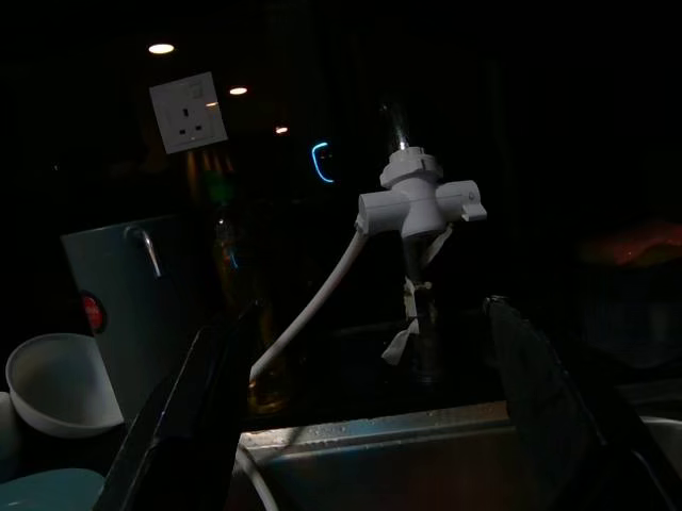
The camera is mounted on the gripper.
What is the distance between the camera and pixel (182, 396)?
From the lens, pixel (182, 396) is about 7.0 centimeters away.

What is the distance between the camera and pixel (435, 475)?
From the lens, pixel (435, 475) is about 43.7 centimeters away.

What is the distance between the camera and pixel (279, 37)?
From the lens, pixel (279, 37) is about 50.9 centimeters away.

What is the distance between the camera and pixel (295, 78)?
From the lens, pixel (295, 78) is about 51.7 centimeters away.

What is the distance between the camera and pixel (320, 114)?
From the lens, pixel (320, 114) is about 52.3 centimeters away.

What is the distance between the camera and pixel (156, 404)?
From the lens, pixel (156, 404) is about 6.9 centimeters away.

